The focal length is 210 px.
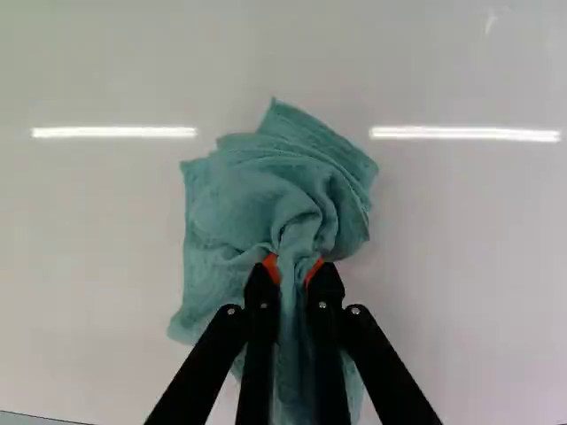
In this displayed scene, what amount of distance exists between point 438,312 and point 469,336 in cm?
4.0

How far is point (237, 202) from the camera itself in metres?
0.149

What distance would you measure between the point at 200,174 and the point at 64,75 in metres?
0.213

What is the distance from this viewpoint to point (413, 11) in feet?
0.667

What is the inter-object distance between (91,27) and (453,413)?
1.800 ft

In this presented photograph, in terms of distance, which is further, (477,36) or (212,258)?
(477,36)

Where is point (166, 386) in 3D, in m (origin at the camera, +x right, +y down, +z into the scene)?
(-0.129, 0.170, 0.212)

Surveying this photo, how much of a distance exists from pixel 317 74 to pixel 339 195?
136mm

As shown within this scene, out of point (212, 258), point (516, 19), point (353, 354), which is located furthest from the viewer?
point (516, 19)

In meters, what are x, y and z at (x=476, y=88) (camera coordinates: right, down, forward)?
(0.180, -0.129, 0.201)

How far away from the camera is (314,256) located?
131mm

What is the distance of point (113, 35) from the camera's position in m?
0.212

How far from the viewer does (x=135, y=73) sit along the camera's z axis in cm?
21.1

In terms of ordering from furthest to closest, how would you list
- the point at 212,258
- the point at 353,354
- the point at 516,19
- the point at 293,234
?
the point at 516,19 > the point at 212,258 > the point at 293,234 > the point at 353,354

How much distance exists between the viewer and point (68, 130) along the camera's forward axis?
0.214 metres

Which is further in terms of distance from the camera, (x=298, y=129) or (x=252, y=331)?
(x=298, y=129)

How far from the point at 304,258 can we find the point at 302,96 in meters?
0.166

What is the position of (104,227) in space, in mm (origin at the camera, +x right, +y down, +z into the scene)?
(-192, 8, 213)

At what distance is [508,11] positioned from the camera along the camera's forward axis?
7.84 inches

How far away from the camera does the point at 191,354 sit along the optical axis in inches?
3.95

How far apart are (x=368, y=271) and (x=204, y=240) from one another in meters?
0.153

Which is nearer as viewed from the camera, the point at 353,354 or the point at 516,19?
the point at 353,354

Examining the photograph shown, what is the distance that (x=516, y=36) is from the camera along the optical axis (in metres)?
0.199
